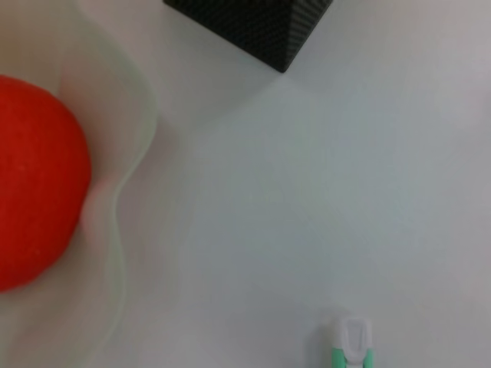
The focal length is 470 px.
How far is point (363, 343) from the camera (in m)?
0.19
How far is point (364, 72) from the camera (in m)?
0.22
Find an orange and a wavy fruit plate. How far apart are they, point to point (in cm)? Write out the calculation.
Orange: pixel (34, 180), depth: about 16.8 cm
Wavy fruit plate: pixel (101, 203), depth: about 16.1 cm
Offset across the image: about 2.7 cm
Depth offset = 16.8 - 16.1 = 0.7 cm
Distance = sqrt(offset across the image^2 + depth offset^2) = sqrt(2.7^2 + 0.7^2) = 2.8 cm
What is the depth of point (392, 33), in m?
0.22
